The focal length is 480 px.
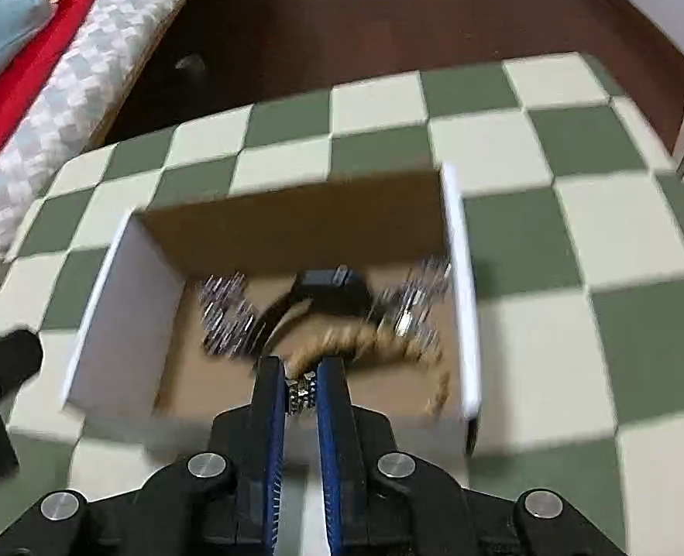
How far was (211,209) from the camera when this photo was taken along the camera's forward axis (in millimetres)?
247

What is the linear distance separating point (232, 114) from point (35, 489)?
1.144 ft

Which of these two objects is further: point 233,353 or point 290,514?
point 233,353

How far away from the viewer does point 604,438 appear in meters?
0.193

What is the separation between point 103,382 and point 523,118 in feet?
1.060

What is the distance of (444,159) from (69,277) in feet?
0.986

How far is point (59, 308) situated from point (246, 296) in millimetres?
163

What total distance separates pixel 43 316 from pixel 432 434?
30.8 centimetres

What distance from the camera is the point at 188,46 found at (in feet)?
5.123

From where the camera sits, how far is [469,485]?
20.0 cm

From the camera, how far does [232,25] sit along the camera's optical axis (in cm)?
158.5

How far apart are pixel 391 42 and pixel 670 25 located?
0.799 m

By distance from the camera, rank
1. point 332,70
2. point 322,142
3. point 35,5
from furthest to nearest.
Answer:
point 332,70 > point 35,5 > point 322,142

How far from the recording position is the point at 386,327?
25.0 centimetres

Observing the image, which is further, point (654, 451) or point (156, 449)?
point (156, 449)

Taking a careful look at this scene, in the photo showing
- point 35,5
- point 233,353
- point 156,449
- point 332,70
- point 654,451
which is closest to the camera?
point 654,451

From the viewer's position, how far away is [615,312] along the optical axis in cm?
22.7

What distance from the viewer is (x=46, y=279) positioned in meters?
0.345

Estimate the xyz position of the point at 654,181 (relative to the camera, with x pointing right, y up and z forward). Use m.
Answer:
(0.210, 0.060, 0.264)

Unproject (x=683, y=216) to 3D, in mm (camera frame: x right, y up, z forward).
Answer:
(218, 35, 245)

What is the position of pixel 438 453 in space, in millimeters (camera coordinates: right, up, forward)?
(43, -77, 197)

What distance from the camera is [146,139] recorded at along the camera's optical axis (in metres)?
0.423

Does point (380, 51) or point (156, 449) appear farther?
point (380, 51)
